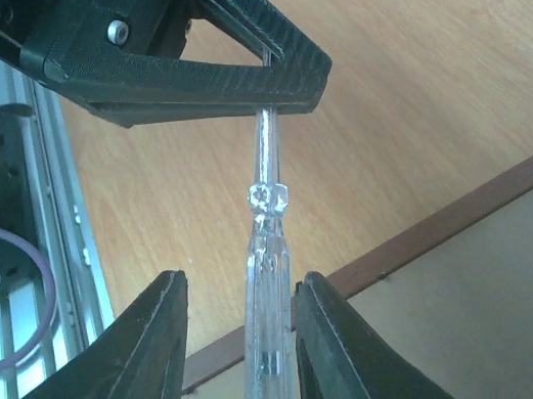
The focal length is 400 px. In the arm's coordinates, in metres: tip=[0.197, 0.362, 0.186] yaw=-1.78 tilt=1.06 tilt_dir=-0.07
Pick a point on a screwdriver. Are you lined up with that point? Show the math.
Screwdriver: pixel (268, 342)
Spot straight below the gripper: (254, 306)
Error right in the picture: about 0.003 m
Error up in the picture: about -0.008 m
Picture right, in the arm's axes = (cos(yaw), sin(yaw)) = (cos(-1.78), sin(-1.78)) = (-0.208, -0.978)
Picture up, in the arm's axes = (-sin(yaw), cos(yaw)) = (0.978, -0.208)
Move = error right * picture right + error up * picture up = 0.003 * (-0.208, -0.978) + (-0.008) * (0.978, -0.208) = (-0.008, -0.001) m
Goal = tip + move = (0.197, 0.362) + (-0.008, -0.001) = (0.189, 0.361) m
Length of the move = sqrt((-0.008)^2 + (-0.001)^2) = 0.008 m
Lined up (within 0.02 m)? 0.008 < 0.02, so yes
